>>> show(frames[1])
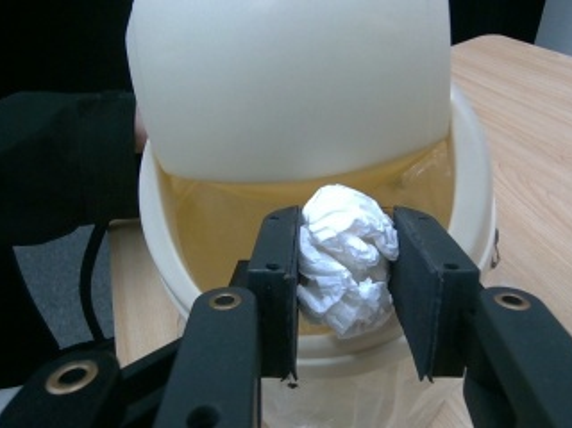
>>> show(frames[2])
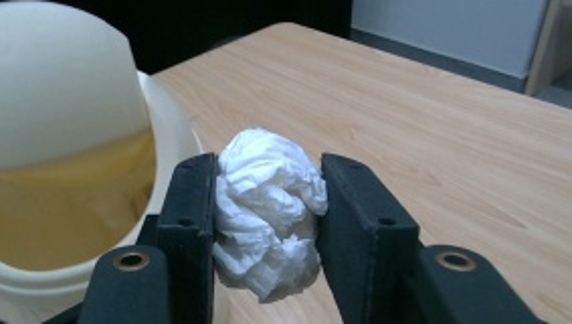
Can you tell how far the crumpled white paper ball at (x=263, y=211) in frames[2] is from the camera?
92 mm
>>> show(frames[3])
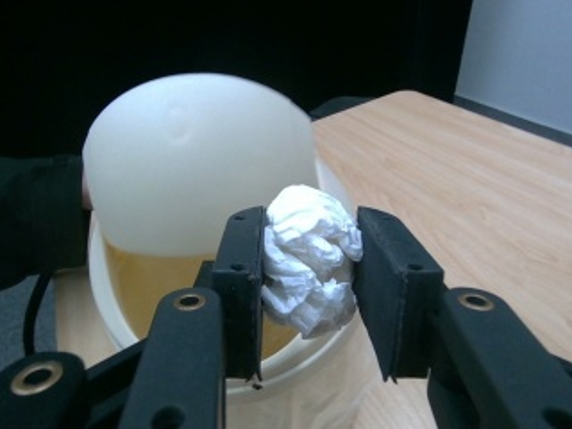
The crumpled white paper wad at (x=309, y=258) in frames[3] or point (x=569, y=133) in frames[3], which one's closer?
The crumpled white paper wad at (x=309, y=258) in frames[3]
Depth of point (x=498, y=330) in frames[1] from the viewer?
59 mm
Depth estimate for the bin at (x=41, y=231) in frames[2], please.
253 mm
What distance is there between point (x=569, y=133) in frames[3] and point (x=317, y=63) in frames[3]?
906 mm
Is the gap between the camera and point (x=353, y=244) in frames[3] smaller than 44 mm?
Nope
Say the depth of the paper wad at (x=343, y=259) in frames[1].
90 mm
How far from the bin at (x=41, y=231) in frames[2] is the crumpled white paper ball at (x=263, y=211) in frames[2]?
219 mm
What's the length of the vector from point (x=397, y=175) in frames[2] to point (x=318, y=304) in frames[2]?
157 mm
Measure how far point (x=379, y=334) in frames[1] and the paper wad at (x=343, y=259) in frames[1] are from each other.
22 mm
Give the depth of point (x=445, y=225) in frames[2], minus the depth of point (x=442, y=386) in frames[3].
293 mm
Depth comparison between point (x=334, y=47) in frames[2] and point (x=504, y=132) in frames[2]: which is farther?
Point (x=334, y=47) in frames[2]
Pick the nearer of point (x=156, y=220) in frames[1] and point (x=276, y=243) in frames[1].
Point (x=276, y=243) in frames[1]
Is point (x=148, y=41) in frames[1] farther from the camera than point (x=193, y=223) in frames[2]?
Yep
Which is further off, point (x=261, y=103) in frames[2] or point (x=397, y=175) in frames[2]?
Point (x=261, y=103) in frames[2]
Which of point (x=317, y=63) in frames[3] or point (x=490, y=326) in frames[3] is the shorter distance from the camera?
Point (x=490, y=326) in frames[3]
